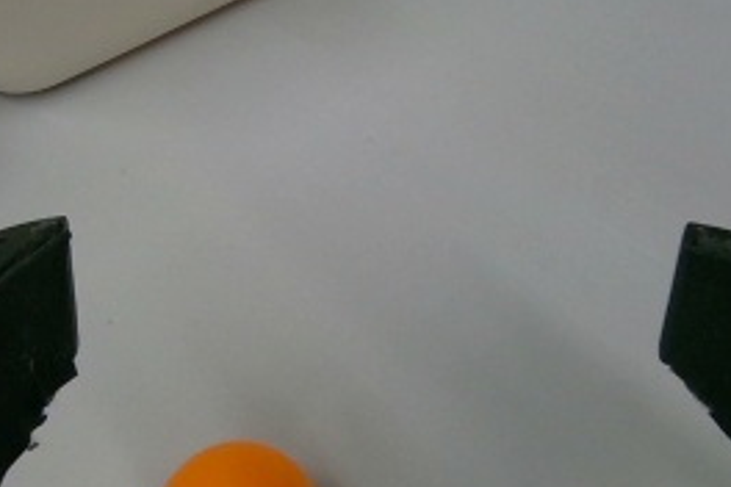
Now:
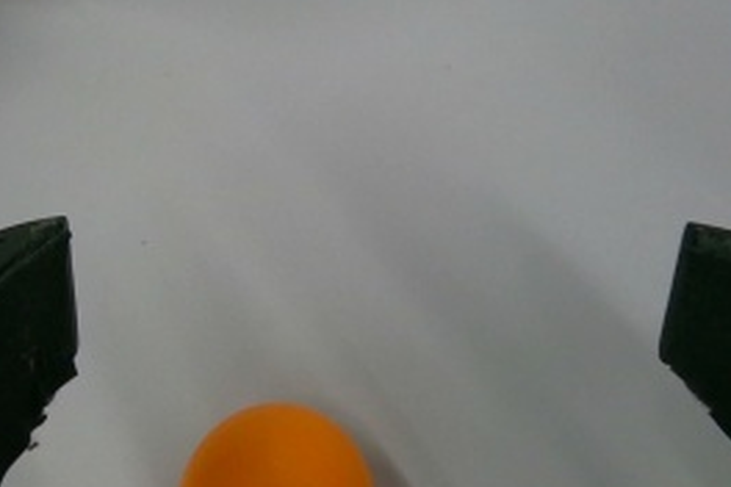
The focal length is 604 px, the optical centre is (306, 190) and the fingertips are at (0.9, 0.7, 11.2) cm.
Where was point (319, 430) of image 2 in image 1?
[274, 458]
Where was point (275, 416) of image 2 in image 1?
[238, 451]
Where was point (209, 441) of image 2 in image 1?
[180, 475]
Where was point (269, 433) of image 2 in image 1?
[233, 465]
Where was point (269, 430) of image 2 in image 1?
[232, 463]
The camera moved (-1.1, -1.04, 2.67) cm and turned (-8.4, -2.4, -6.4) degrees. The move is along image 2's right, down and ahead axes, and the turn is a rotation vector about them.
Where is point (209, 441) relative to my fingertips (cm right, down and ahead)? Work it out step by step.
Match in image 1: (180, 475)
Lens distortion: small
With the camera's turn undone = (180, 475) rotated by (8.4, 2.4, 6.4) degrees = (188, 358)
Disparity in y = 358 − 441 = -83 px
Pixels from centre = 358 − 190 = 168 px
Depth = (focal length × move down − pixels from centre × move ahead) ÷ disparity = (604 × (-1.04) − 168 × 2.67) ÷ (-83) = (-628.16 − 448.56) ÷ (-83) = -1076.72 ÷ (-83) = 13.0 cm
Right of the camera = (x − centre x) × depth ÷ focal length = (209 − 306) × 13.0 ÷ 604 = -2.1 cm
Down from the camera = (y − centre y) × depth ÷ focal length = (441 − 190) × 13.0 ÷ 604 = 5.4 cm
Offset = (right, down, depth) − fingertips = (-2.1, 5.4, 13.0) − (0.9, 0.7, 11.2) = (-3.0, 4.7, 1.8) cm
Would the fingertips close on that exact spot? no
